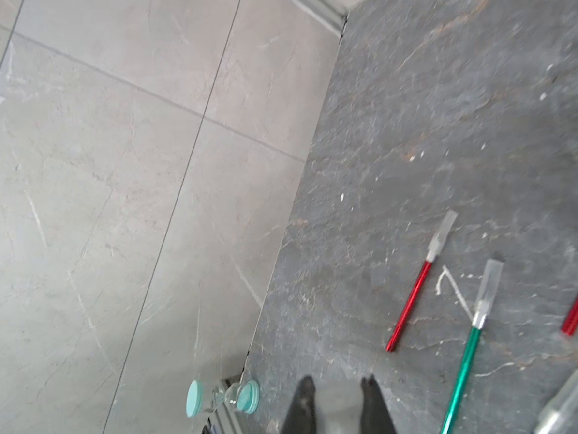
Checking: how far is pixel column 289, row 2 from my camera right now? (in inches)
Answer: About 24 in from the camera.
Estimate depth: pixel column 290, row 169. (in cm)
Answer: About 67 cm from the camera.
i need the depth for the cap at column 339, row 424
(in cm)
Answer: 9 cm.
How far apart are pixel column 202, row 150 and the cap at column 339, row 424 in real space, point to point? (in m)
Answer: approx 0.56 m
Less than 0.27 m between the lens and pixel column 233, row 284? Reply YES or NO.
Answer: NO.
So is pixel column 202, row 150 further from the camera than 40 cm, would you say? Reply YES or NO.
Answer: YES.
